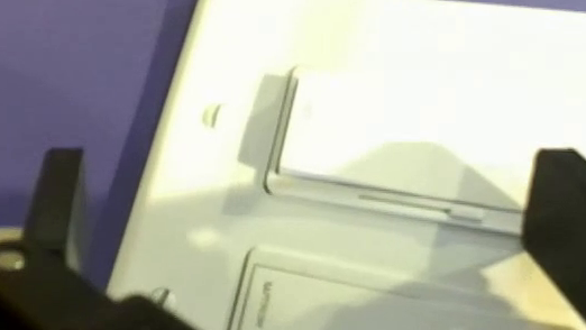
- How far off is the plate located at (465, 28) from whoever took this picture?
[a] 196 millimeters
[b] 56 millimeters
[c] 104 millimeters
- a
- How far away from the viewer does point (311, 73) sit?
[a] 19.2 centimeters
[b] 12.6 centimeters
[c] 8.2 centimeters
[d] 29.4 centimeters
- a
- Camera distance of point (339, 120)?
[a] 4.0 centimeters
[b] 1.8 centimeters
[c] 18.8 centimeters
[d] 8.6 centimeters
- c
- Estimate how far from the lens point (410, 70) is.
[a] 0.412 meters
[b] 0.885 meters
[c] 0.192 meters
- c
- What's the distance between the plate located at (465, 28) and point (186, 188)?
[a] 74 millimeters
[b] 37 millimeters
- a
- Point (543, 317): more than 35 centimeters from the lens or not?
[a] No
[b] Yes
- a
